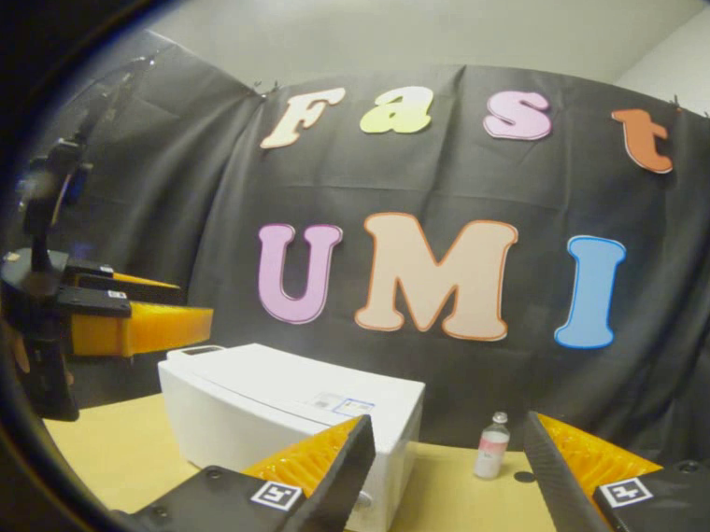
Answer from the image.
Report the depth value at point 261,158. ~100.8 centimetres
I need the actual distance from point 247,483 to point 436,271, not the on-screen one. ~67.6 centimetres
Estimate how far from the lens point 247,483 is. ~7.0 centimetres
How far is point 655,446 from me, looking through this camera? ~36.3 centimetres
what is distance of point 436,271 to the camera ~69.9 centimetres
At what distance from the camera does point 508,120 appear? ~69.3 centimetres
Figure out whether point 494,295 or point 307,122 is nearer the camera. Point 494,295
